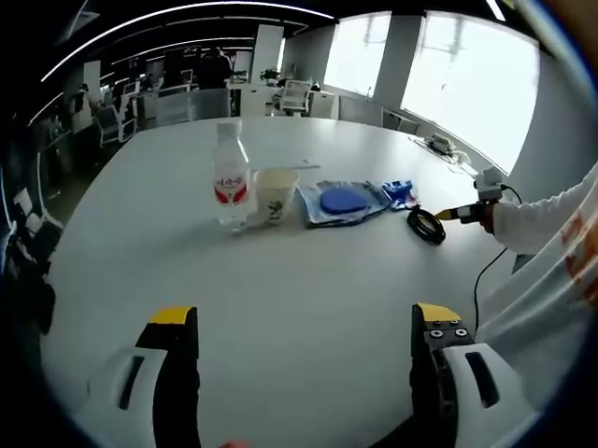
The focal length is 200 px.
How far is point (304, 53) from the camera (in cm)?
405.7
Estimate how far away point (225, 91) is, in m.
0.851
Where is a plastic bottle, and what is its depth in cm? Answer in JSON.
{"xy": [231, 162], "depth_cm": 23.0}
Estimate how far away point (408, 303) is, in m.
0.255
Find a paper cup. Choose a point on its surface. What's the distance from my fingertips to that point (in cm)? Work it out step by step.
Where the fingertips would meet: pixel (300, 297), depth ~ 12.4 cm
Paper cup: pixel (277, 198), depth ~ 29.6 cm
Ahead = object depth - fingertip depth = 29.6 - 12.4 = 17.2 cm
Right of the fingertips ~ -3.9 cm
Down from the fingertips ~ -8.6 cm
Distance = sqrt(ahead**2 + right**2 + down**2) = sqrt(17.2**2 + (-3.9)**2 + (-8.6)**2) = 19.6 cm
